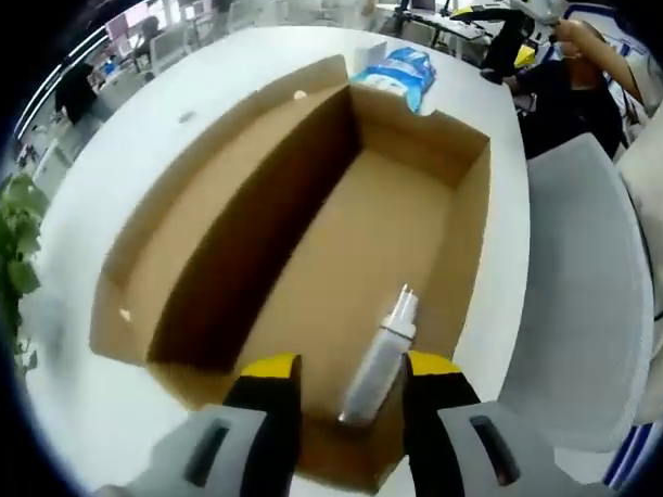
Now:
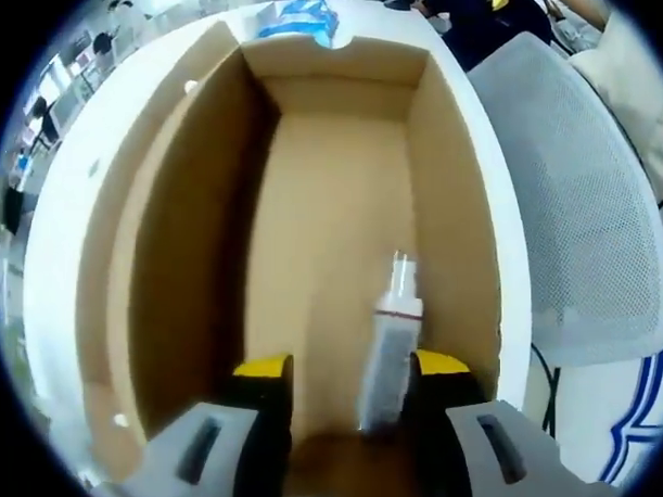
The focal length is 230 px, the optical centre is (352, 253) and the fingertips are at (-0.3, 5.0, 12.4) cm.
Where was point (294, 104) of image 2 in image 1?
[376, 144]
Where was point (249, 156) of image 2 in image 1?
[326, 171]
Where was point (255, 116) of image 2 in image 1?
[342, 141]
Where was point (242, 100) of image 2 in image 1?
[337, 126]
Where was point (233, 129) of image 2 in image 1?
[324, 148]
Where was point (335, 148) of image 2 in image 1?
[394, 192]
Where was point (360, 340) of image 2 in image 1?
[359, 345]
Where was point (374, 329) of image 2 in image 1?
[372, 339]
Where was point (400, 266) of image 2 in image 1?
[406, 297]
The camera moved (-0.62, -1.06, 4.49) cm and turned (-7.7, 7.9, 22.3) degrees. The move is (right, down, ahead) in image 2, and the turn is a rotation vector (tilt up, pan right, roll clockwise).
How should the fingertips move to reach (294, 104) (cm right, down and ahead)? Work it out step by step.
Match in image 1: (376, 144)
Lens distortion: too large to triangulate
Estimated depth ≈ 18.1 cm
Right of the camera ≈ -5.5 cm
Down from the camera ≈ -14.1 cm
From the fingertips = (right, down, depth) − fingertips = (-5.5, -14.1, 18.1) − (-0.3, 5.0, 12.4) = (-5.2, -19.1, 5.7) cm
Would the fingertips close on that exact spot? no
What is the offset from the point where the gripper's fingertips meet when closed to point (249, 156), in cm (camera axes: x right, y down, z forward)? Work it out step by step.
Match in image 1: (326, 171)
Lens distortion: too large to triangulate
Estimated depth ≈ 16.6 cm
Right of the camera ≈ -8.6 cm
Down from the camera ≈ -8.0 cm
From the fingertips = (right, down, depth) − fingertips = (-8.6, -8.0, 16.6) − (-0.3, 5.0, 12.4) = (-8.3, -13.0, 4.2) cm
Would the fingertips close on that exact spot? no
